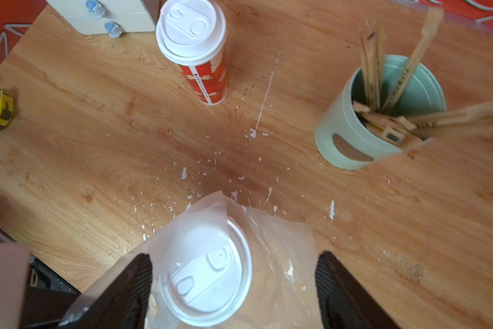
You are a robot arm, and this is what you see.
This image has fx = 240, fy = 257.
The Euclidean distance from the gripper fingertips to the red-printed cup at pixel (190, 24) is 266 mm.
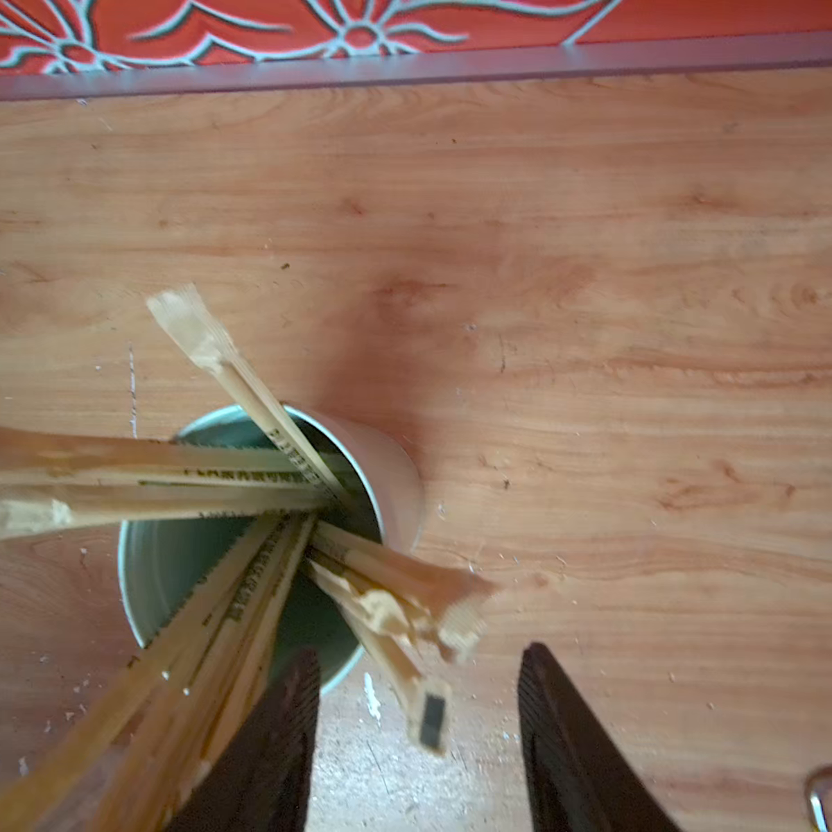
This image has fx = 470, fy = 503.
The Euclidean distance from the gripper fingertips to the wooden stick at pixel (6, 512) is 130 mm.
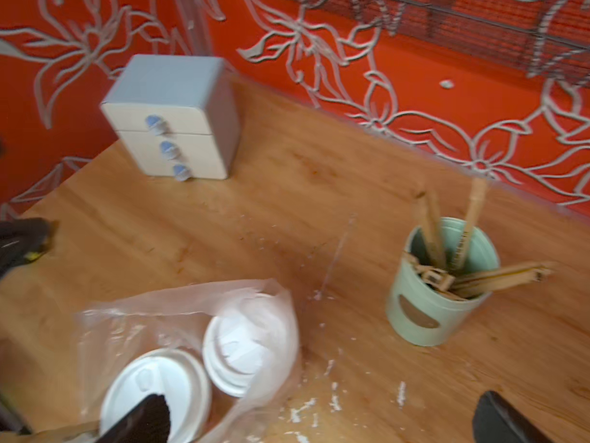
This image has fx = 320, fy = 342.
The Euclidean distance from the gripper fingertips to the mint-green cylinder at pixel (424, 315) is 327 mm.
